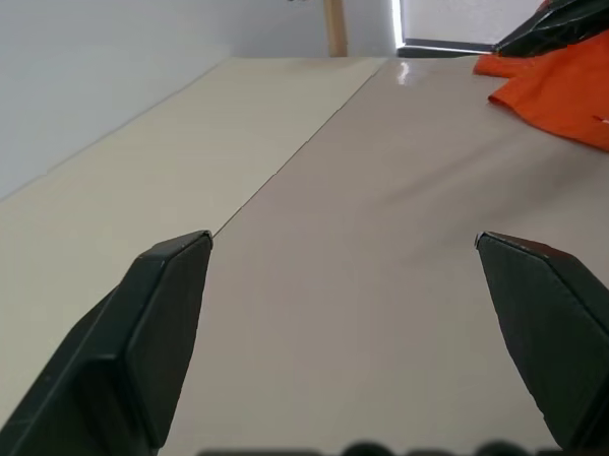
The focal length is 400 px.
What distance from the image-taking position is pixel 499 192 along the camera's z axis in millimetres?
351

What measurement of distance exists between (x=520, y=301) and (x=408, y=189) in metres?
0.306

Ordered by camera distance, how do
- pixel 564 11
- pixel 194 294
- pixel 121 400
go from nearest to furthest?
pixel 121 400 < pixel 194 294 < pixel 564 11

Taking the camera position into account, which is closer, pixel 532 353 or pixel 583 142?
pixel 532 353

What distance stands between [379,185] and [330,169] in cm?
7.0

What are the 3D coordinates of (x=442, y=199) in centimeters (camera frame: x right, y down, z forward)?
(12.5, -2.6, 35.9)

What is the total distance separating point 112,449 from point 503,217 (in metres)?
0.329

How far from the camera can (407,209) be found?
0.358m

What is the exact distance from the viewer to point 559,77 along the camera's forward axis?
462 millimetres

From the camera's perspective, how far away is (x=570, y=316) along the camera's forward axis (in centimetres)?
6.8

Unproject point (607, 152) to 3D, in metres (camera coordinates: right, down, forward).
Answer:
(0.281, -0.070, 0.363)

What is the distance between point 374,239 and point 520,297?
0.253 m

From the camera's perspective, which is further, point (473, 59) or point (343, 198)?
point (473, 59)

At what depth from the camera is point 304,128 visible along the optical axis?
52.0cm

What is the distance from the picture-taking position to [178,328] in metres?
0.077

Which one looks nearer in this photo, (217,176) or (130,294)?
(130,294)

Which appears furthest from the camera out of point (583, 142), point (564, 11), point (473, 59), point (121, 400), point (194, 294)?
point (473, 59)

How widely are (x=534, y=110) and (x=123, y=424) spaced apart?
1.628ft

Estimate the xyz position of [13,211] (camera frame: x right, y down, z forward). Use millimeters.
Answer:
(-365, -20, 498)

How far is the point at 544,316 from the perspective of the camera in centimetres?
7.5

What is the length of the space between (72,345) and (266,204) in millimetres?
355

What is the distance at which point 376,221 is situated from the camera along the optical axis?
1.165 ft

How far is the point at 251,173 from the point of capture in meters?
0.455
